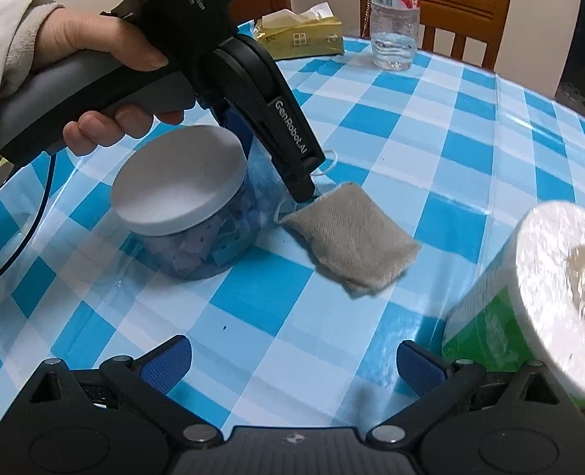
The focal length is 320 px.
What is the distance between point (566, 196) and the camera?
0.809ft

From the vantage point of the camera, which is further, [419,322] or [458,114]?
[458,114]

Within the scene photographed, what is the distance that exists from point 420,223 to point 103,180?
336 millimetres

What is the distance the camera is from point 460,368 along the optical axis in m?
0.084

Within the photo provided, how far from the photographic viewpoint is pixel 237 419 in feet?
0.551

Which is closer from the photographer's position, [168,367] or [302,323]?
[168,367]

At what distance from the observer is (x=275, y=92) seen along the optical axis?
14.7cm

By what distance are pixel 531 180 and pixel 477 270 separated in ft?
0.490

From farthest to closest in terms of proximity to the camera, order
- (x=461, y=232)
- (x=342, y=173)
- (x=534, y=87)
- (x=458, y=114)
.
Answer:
(x=534, y=87) > (x=458, y=114) > (x=342, y=173) > (x=461, y=232)

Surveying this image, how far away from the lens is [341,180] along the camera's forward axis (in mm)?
276

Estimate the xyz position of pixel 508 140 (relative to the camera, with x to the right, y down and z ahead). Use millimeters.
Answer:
(252, -120, 300)

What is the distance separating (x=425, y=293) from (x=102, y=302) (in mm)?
250

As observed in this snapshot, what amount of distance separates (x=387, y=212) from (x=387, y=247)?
54mm

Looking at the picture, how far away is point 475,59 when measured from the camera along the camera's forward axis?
1.487 metres

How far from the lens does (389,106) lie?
345mm

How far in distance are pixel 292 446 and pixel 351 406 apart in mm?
136

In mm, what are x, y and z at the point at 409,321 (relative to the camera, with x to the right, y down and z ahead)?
(77, 54, 195)

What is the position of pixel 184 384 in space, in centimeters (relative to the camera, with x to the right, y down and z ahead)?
(-7.1, 9.4, 18.3)

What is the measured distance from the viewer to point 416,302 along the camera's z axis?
7.94 inches

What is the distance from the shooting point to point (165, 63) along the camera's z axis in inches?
5.27

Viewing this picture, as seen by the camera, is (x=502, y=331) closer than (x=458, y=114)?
Yes

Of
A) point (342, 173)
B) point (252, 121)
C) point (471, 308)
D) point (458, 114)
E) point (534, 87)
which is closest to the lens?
point (471, 308)

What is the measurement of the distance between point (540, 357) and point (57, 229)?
409 mm
